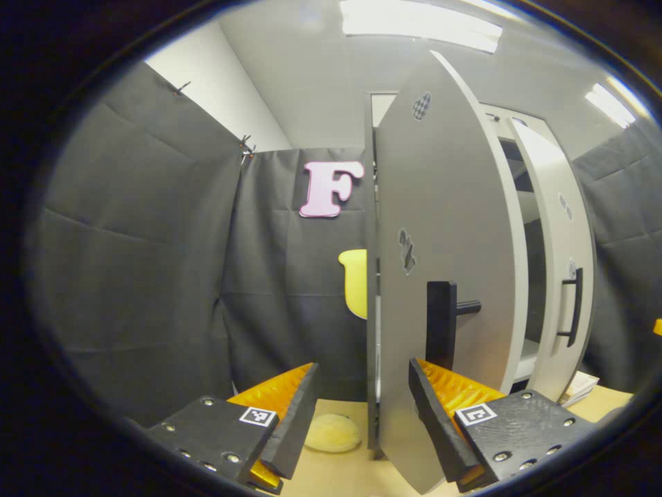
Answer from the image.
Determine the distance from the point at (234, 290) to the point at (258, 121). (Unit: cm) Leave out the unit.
98.2
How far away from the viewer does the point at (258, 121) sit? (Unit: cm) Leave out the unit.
91.1
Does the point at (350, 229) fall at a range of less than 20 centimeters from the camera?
No
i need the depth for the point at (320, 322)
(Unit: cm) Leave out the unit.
41.7
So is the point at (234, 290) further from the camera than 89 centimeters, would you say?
No
